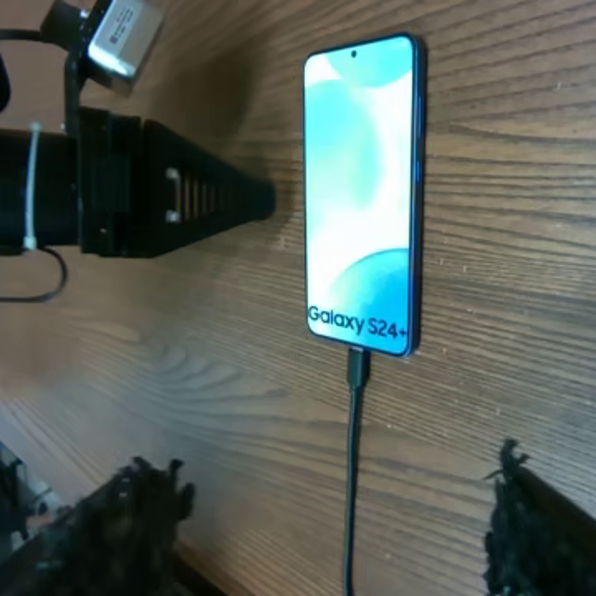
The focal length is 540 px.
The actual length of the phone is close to 15.5cm.
